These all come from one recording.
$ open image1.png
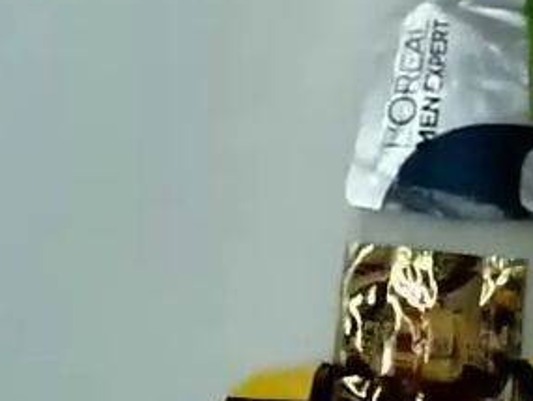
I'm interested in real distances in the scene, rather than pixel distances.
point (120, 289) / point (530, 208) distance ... 17.4 centimeters.
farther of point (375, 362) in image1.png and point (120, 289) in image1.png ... Point (120, 289) in image1.png.
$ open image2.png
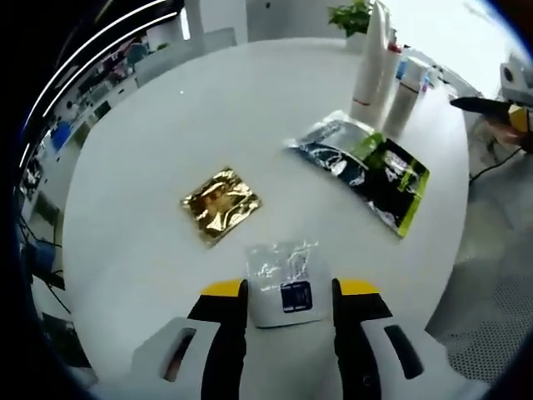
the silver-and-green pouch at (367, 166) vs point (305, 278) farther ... The silver-and-green pouch at (367, 166).
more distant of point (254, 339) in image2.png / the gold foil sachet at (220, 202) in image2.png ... The gold foil sachet at (220, 202) in image2.png.
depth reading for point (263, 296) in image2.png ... 11.8 centimeters.
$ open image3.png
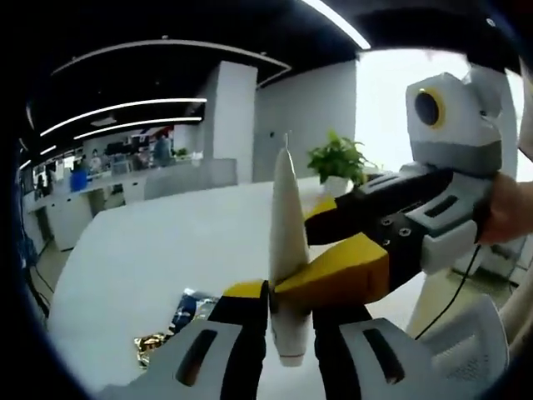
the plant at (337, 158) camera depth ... 88.9 centimeters.
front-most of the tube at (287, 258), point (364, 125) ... The tube at (287, 258).
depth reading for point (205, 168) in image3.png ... 179.4 centimeters.
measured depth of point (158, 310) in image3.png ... 22.2 centimeters.
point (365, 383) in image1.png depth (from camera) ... 11.8 centimeters.
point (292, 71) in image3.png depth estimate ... 254.2 centimeters.
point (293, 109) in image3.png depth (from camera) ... 272.5 centimeters.
